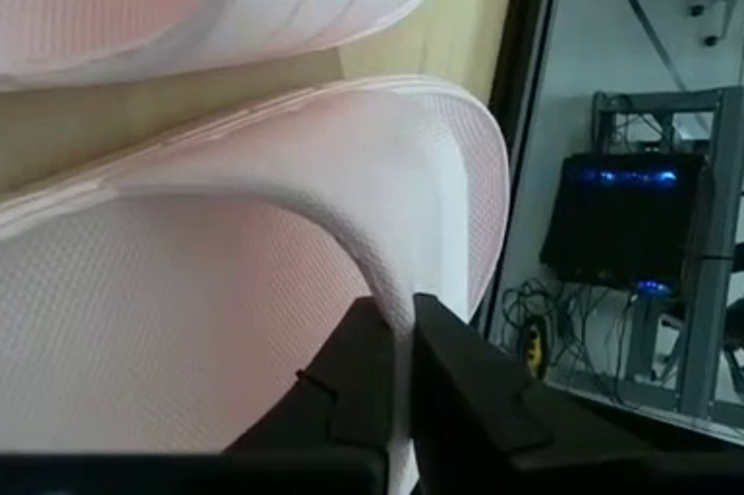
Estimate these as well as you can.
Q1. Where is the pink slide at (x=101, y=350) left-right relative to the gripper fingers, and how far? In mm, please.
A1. I'd say 61 millimeters left.

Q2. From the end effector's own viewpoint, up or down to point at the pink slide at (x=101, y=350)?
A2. Go down.

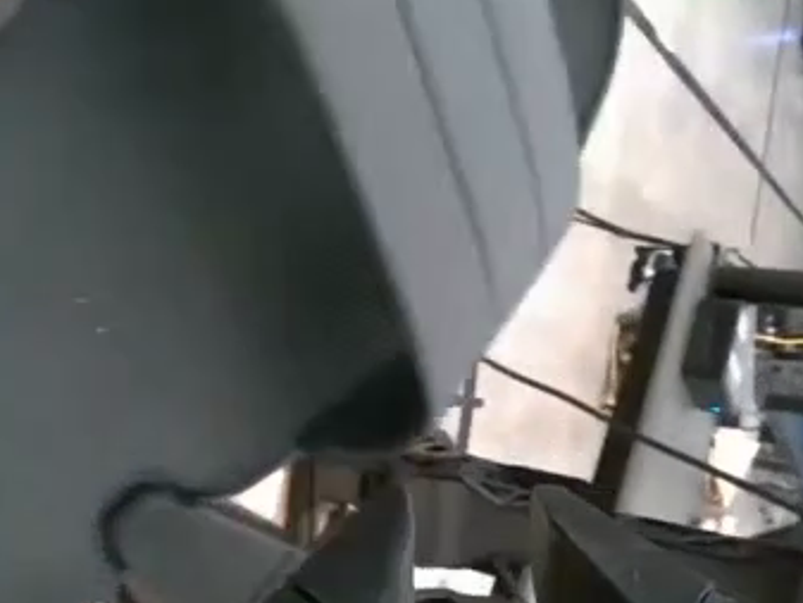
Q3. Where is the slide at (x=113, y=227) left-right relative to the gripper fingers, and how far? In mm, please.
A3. I'd say 55 millimeters left.

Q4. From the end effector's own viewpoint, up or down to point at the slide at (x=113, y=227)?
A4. Go up.

